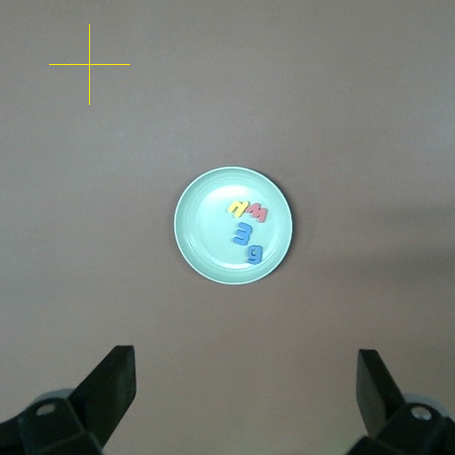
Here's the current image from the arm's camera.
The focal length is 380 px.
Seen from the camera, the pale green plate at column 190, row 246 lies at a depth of 65 cm.
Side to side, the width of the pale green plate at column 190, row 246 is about 20 cm.
